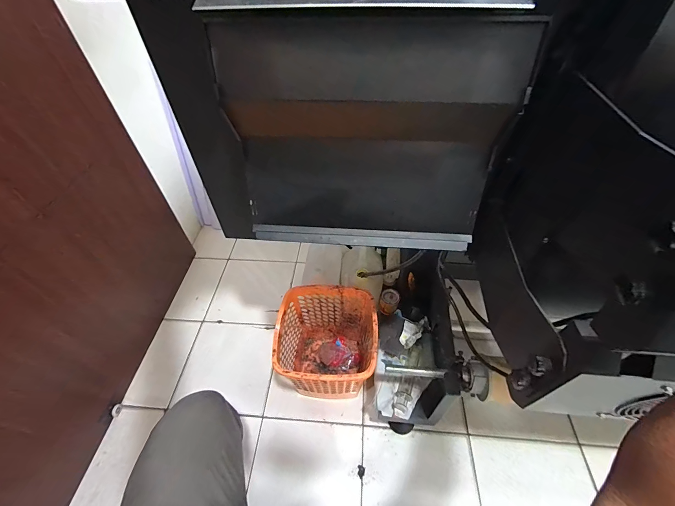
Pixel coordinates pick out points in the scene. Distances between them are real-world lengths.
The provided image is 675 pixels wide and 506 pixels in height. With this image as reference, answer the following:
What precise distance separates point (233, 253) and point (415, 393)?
94.4 centimetres

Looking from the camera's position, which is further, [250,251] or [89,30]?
[250,251]

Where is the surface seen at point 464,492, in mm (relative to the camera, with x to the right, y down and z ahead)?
(326, 617, 783)

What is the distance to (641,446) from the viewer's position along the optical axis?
9.25 inches

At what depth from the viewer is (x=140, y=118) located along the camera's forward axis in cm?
92.7

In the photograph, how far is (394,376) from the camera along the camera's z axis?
0.806m

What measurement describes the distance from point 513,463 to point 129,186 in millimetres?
1352

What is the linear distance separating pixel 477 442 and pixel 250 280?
107.6 centimetres

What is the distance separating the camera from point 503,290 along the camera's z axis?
47.4 cm

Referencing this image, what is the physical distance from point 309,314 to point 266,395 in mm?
283

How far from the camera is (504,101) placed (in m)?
0.345

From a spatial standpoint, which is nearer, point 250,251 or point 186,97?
point 186,97

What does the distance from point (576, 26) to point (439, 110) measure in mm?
152

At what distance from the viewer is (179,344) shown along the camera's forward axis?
106.9cm

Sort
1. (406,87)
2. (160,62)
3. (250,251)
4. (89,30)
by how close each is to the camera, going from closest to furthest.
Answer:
(406,87) → (160,62) → (89,30) → (250,251)

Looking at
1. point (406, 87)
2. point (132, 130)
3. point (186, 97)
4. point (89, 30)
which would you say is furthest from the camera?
point (132, 130)

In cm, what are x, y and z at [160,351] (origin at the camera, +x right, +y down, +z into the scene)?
(-61.4, 34.2, 105.7)

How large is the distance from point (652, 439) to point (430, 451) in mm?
740

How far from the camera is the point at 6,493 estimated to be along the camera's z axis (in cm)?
53.0

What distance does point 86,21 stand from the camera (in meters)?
0.738

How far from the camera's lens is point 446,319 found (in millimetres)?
708

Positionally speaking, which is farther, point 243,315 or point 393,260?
point 243,315

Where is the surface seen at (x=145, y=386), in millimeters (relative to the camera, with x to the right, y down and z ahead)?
(-625, 434, 991)
